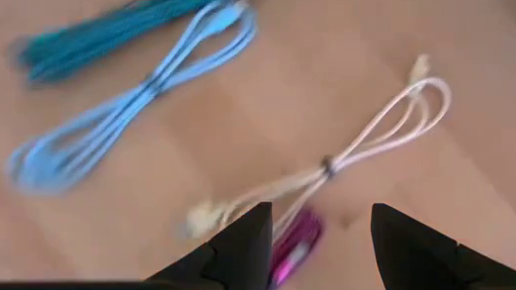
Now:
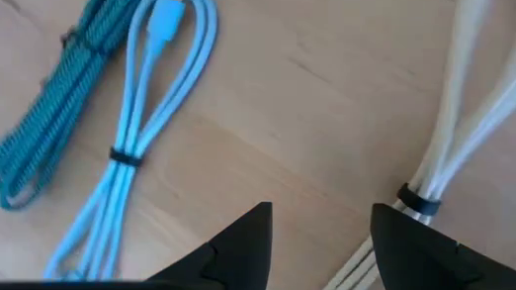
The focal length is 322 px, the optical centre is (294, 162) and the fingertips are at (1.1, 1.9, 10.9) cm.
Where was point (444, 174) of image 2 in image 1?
[346, 160]
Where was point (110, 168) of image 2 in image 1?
[138, 88]
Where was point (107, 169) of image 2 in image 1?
[136, 88]
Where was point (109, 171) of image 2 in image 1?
[137, 90]
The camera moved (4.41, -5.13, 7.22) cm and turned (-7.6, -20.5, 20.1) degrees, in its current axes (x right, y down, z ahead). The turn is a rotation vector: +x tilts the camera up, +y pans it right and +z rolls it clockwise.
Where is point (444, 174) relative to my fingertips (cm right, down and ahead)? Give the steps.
In image 1: (346, 160)
Lens distortion: small
Corrected for the turn = (346, 160) rotated by (7.6, 20.5, -20.1) degrees = (464, 72)
Disparity in y = 72 - 174 = -102 px
Pixels from centre = 72 - 162 = -90 px
Depth = (focal length × move down - pixels from centre × move ahead) / disparity = (322 × (-5.13) - (-90) × 7.22) / (-102) = (-1651.86 - (-649.8)) / (-102) = -1002.06 / (-102) = 9.8 cm
Right of the camera = (x - centre x) × depth / focal length = (444 - 294) × 9.8 / 322 = 4.6 cm
Down from the camera = (y - centre y) × depth / focal length = (174 - 162) × 9.8 / 322 = 0.4 cm
Offset = (right, down, depth) - fingertips = (4.6, 0.4, 9.8) - (1.1, 1.9, 10.9) = (3.5, -1.5, -1.1) cm
Between the fingers? maybe
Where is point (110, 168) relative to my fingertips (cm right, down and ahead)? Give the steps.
In image 1: (138, 88)
Lens distortion: small
Corrected for the turn = (138, 88) rotated by (7.6, 20.5, -20.1) degrees = (238, 88)
Disparity in x = 238 - 110 = 128 px
Pixels from centre = 238 - 294 = -56 px
Depth = (focal length × move right - pixels from centre × move ahead) / disparity = (322 × 4.41 - (-56) × 7.22) / 128 = (1420.02 - (-404.32)) / 128 = 1824.34 / 128 = 14.3 cm
Right of the camera = (x - centre x) × depth / focal length = (110 - 294) × 14.3 / 322 = -8.2 cm
Down from the camera = (y - centre y) × depth / focal length = (168 - 162) × 14.3 / 322 = 0.3 cm
Offset = (right, down, depth) - fingertips = (-8.2, 0.3, 14.3) - (1.1, 1.9, 10.9) = (-9.3, -1.6, 3.4) cm
Between the fingers? no
